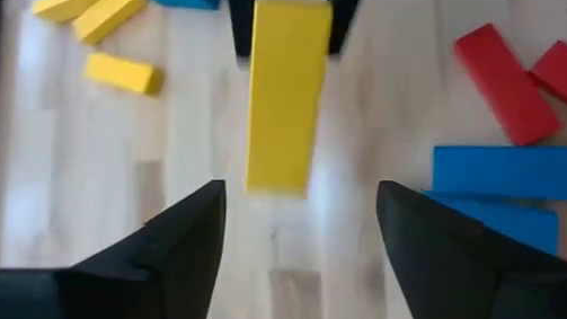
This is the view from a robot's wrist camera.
If you packed items into a bag while scanning the picture left to right, would the long blue block at 551,173 go in after the yellow block at 293,23?
yes
If a robot used the yellow block at 293,23's position as its estimate of where the red block at 523,113 is, which way would that estimate be off in the image, left or right?
left
Trimming the image from the top edge downward, which of the long blue block at 551,173 or the red block at 523,113 stays visible longer?
the long blue block
If I add a logo on one half, which half makes it overlap the red block at 523,113, left or right?
right
